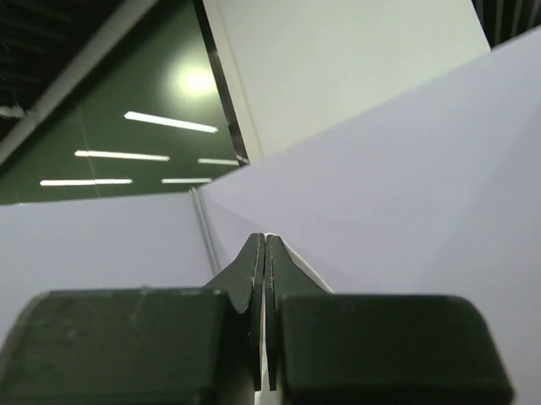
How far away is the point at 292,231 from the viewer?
42.53 inches

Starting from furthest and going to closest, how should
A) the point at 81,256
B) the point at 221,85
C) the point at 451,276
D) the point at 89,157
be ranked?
the point at 89,157 → the point at 221,85 → the point at 81,256 → the point at 451,276

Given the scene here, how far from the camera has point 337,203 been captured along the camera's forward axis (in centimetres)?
98.2

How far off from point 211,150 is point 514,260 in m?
1.090

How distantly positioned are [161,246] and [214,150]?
0.463m

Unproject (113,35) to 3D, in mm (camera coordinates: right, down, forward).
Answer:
(-807, -850, 1673)

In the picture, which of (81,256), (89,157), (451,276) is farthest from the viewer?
(89,157)

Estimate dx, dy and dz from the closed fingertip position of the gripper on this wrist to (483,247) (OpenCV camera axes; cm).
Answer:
(50.5, 9.0, 63.0)

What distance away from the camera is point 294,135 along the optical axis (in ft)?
3.889

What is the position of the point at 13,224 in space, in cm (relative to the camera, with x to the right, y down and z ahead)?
(-69.7, 6.1, 88.2)

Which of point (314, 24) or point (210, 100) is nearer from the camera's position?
point (314, 24)

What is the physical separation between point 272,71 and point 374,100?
1.340 feet

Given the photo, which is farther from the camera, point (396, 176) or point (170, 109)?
point (170, 109)

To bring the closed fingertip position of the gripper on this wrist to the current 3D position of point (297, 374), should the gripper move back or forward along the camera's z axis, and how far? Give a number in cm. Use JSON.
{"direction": "back", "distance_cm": 11.5}

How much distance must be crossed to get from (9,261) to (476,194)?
1.183 meters

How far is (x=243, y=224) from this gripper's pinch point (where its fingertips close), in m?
1.053

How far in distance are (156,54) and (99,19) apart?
18.76 inches

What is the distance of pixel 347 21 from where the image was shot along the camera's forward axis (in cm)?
104.8

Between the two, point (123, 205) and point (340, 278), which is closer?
point (340, 278)

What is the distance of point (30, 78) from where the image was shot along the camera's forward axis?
6.569ft

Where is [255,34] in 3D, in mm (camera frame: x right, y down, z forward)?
(-61, -638, 1249)

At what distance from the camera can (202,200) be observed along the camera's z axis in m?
1.301

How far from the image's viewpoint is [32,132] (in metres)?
2.238

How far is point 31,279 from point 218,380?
1.054m

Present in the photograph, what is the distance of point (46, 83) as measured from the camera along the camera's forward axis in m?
2.085

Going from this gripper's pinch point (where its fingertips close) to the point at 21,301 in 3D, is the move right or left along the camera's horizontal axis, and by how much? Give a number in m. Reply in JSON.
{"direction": "left", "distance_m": 0.638}

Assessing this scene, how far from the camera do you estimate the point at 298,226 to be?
1066 mm
